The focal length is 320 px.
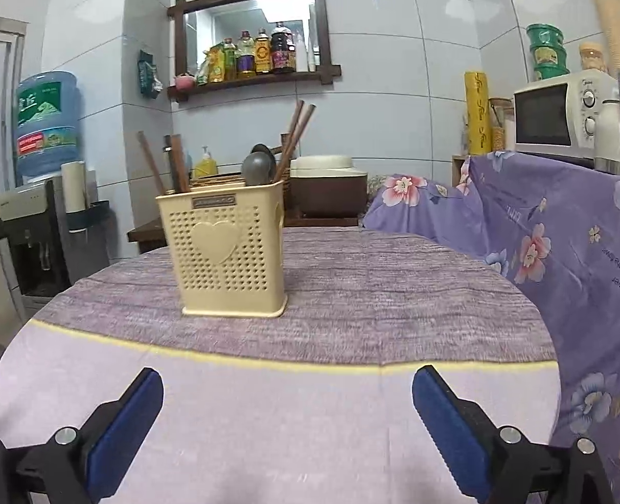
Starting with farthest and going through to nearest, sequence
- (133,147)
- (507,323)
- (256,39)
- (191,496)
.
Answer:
(256,39)
(133,147)
(507,323)
(191,496)

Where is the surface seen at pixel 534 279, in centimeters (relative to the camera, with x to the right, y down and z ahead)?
(55.0, 5.1, 62.4)

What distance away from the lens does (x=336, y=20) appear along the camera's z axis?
3.724 ft

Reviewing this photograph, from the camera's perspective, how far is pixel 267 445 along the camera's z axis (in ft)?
0.607

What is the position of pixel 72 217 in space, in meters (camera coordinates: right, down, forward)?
(-0.762, -0.131, 0.804)

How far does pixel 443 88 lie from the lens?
120.4 centimetres

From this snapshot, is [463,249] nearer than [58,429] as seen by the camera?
No

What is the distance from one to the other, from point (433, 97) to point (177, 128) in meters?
1.181

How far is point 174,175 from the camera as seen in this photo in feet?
1.237

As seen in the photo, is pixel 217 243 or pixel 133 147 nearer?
pixel 217 243

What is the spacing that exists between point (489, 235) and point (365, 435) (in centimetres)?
94.3

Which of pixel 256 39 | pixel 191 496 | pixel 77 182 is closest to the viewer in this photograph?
pixel 191 496

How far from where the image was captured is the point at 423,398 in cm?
10.0

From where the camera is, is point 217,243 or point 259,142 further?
point 259,142

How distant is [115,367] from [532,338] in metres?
0.453

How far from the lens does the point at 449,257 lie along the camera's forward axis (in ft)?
1.721

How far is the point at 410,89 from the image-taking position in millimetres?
1218

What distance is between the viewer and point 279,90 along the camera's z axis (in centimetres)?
125.0

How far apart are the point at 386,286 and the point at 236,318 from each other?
20.7cm

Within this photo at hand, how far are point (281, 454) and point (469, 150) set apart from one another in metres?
1.280

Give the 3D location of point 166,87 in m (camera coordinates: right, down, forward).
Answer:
(-0.645, -0.782, 1.210)

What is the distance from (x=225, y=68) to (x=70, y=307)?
1153 mm

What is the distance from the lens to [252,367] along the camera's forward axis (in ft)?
0.901
